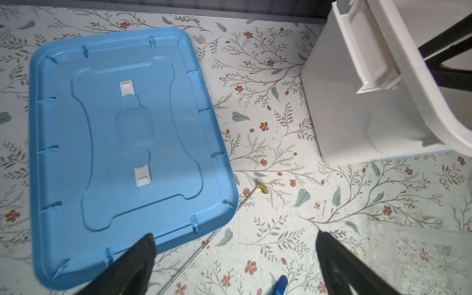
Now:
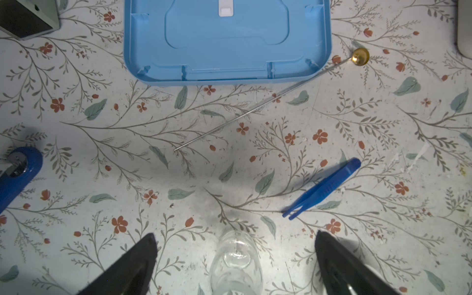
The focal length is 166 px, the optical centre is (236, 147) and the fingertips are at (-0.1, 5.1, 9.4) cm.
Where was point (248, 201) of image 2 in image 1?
out of view
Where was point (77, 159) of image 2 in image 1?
out of view
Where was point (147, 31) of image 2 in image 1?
[61, 220]
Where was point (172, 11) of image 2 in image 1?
[89, 193]
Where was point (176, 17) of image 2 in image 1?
[93, 198]
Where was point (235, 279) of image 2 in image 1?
out of view
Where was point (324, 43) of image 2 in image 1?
[232, 182]
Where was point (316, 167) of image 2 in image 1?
out of view
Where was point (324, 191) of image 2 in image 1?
out of view
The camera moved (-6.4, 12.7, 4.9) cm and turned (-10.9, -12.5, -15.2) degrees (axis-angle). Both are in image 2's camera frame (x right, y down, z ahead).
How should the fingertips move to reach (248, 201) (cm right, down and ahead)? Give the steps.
Match in image 1: out of view, so can't triangulate
Depth ≈ 19.2 cm
Right of the camera ≈ 1.4 cm
Down from the camera ≈ 5.9 cm
Offset = (right, down, depth) − fingertips = (1.4, 5.9, 19.2) − (-0.1, 5.1, 9.4) = (1.5, 0.8, 9.8) cm
Between the fingers? no
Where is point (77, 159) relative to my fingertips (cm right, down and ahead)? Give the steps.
Match in image 1: out of view, so can't triangulate
Depth ≈ 20.3 cm
Right of the camera ≈ -19.5 cm
Down from the camera ≈ 1.3 cm
Offset = (right, down, depth) − fingertips = (-19.5, 1.3, 20.3) − (-0.1, 5.1, 9.4) = (-19.4, -3.8, 10.9) cm
Between the fingers? no
